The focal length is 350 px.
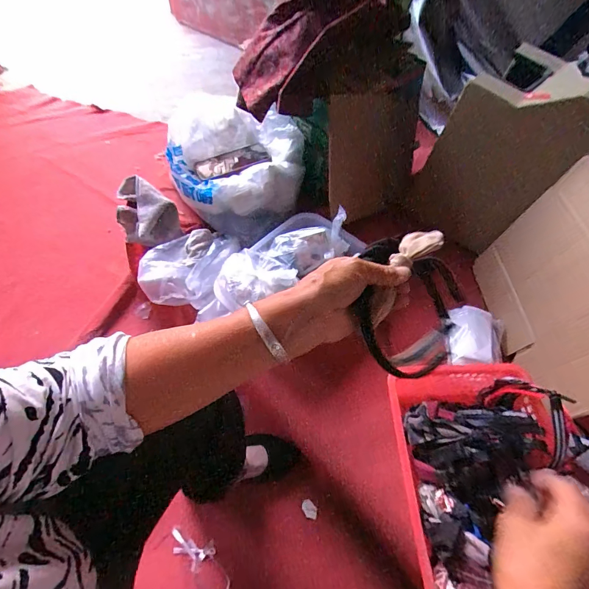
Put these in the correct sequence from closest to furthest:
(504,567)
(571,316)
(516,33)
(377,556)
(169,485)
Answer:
(504,567) → (169,485) → (571,316) → (377,556) → (516,33)

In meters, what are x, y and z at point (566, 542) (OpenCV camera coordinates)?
(0.188, 0.172, 0.240)

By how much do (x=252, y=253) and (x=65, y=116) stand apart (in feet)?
4.654

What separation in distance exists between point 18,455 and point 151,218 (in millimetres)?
583

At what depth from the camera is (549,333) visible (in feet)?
1.966

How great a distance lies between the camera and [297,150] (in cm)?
78.2

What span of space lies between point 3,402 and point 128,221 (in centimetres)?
59.2

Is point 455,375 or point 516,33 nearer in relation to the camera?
point 455,375

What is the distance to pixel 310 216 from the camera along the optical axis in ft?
2.470

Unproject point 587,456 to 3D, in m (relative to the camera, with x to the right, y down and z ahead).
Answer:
(0.450, 0.249, 0.533)

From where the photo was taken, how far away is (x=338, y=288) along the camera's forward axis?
0.284 meters

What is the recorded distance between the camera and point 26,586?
0.201m

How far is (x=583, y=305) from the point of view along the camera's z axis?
0.552m

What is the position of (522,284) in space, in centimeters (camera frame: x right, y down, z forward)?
(43.4, -1.9, 66.1)

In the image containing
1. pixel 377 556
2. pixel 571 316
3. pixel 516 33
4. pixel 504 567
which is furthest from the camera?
pixel 516 33

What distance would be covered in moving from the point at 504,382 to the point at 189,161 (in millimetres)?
770

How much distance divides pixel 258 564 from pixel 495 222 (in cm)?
88.6

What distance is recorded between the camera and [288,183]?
0.764 metres

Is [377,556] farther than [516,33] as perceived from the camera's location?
No

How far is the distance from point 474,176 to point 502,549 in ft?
2.446

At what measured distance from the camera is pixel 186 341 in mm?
282

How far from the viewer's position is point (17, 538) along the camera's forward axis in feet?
0.722
